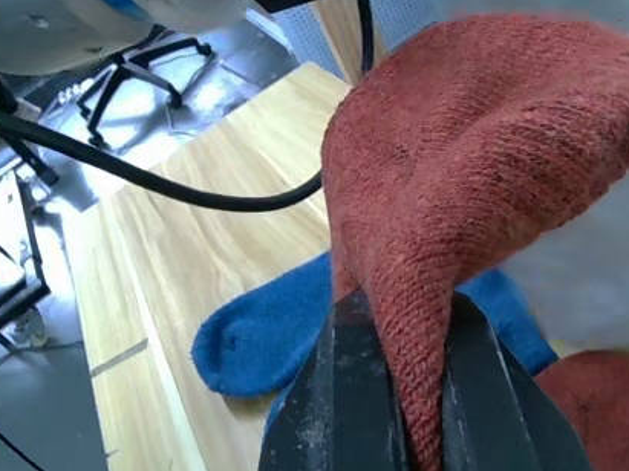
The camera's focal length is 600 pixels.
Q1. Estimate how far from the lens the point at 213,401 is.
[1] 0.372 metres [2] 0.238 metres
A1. [1] 0.372 metres

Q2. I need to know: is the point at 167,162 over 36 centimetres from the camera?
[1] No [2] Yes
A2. [2] Yes

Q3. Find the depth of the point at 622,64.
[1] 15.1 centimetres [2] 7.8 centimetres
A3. [2] 7.8 centimetres

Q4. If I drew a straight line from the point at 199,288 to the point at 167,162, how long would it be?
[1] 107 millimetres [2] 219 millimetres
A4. [2] 219 millimetres

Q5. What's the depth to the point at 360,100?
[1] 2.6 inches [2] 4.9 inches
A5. [2] 4.9 inches

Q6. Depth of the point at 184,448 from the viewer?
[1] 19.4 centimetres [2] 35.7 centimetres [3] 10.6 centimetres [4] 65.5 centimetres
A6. [2] 35.7 centimetres

